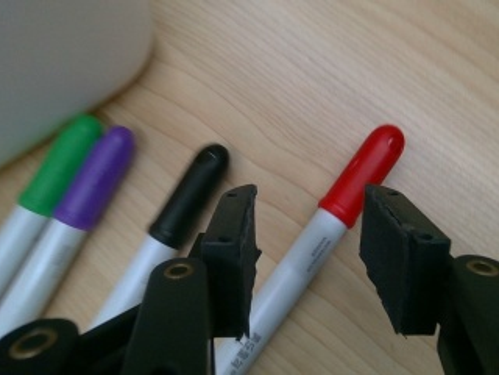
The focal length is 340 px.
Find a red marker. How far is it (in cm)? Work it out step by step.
Location: (325, 227)
Opposite edges: (294, 241), (323, 262)
Apparent size = √((323 − 294)² + (262 − 241)²) = 36 px
Real size ≈ 1.5 cm
Distance from the camera = focal length × real size / apparent size = 340 × 1.5 / 36 = 14.2 cm
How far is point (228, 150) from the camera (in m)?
0.157
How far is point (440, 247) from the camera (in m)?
0.069
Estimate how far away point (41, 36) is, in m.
0.109
